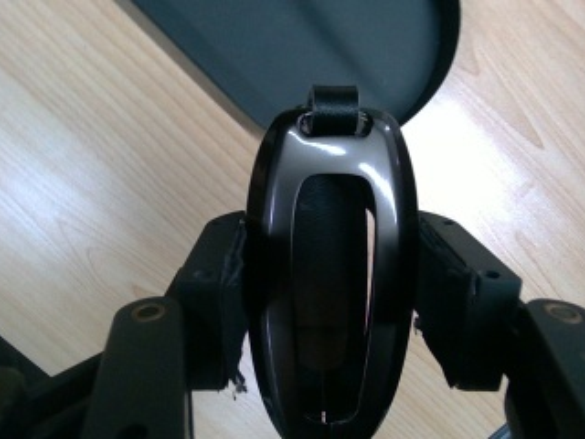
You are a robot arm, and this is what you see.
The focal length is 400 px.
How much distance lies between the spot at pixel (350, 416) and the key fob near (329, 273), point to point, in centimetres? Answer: 3.4 centimeters
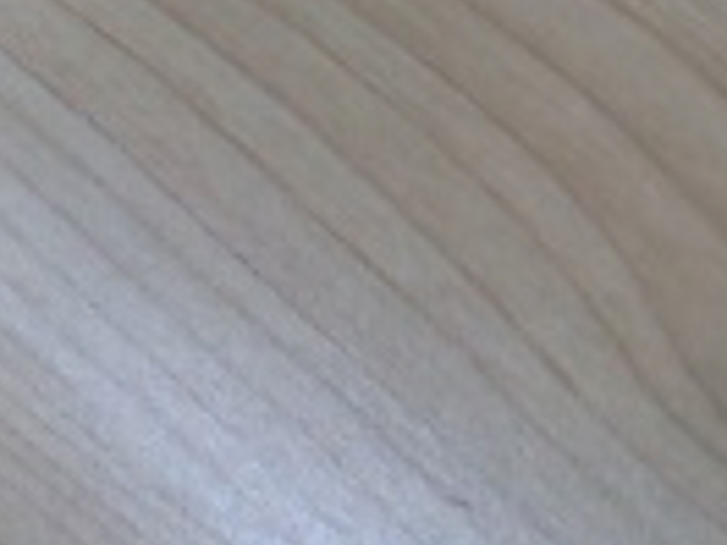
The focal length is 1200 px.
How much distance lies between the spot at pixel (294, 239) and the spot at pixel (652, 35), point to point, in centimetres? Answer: 5.6 centimeters
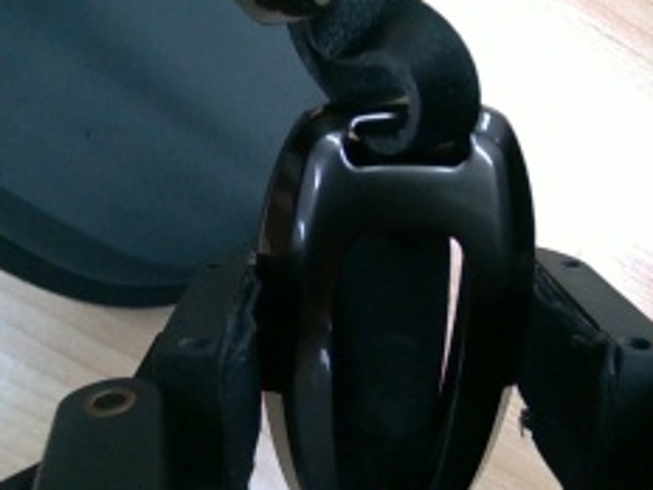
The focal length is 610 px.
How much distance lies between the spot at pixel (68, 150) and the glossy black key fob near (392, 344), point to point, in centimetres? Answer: 18.3 centimeters
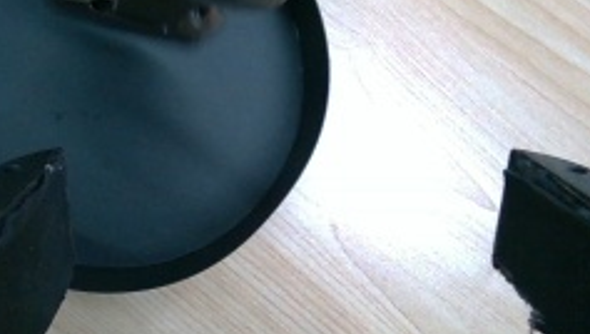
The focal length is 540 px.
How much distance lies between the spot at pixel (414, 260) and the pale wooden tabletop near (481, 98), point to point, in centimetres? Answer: 7.7 centimeters
